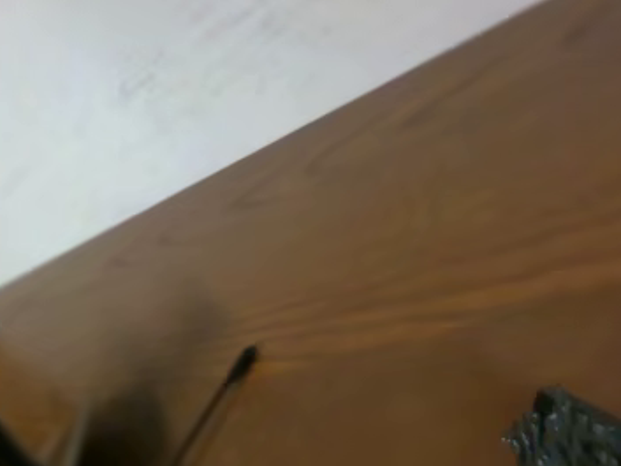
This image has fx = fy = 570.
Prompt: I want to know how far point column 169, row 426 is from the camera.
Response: 390 mm

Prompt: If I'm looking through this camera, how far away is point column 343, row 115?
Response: 599 mm

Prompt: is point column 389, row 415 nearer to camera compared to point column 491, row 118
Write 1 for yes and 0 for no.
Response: 1

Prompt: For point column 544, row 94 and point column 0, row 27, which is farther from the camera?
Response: point column 0, row 27

